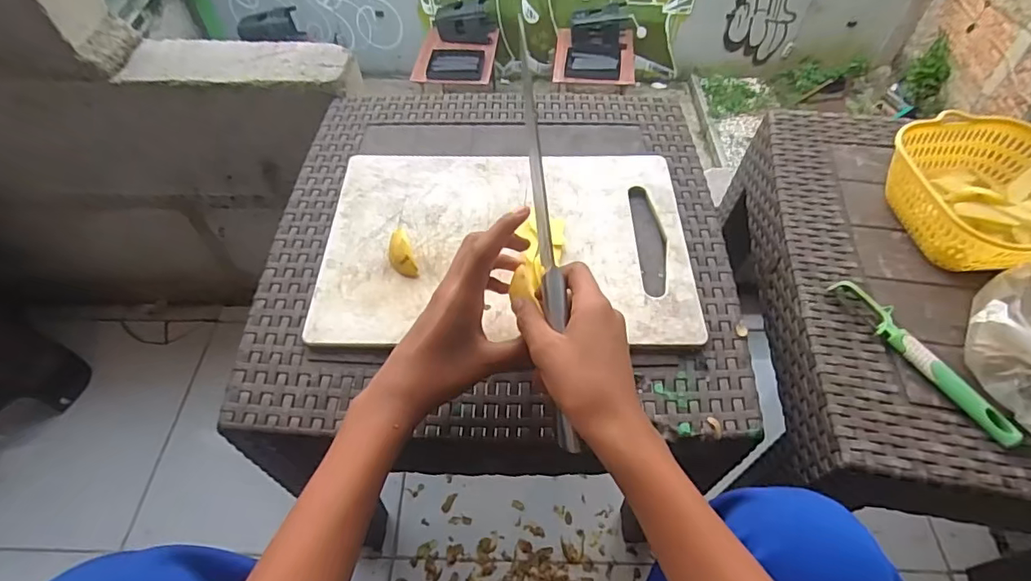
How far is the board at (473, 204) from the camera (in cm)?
51.4
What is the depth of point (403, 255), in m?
0.484
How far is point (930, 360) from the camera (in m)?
0.443
